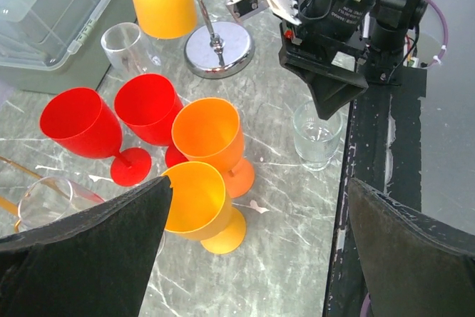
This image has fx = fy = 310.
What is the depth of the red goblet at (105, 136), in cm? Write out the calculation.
Physical span: about 18.2 cm
Edge pixels: (51, 100), (150, 167)
Span in pixels = sqrt((150 - 51)^2 + (167 - 100)^2) = 120 px
Depth = focal length * physical span / span in pixels = 310 * 18.2 / 120 = 47.0 cm
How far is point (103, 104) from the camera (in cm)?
40.5
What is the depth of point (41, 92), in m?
0.65
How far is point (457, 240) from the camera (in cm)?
7.6
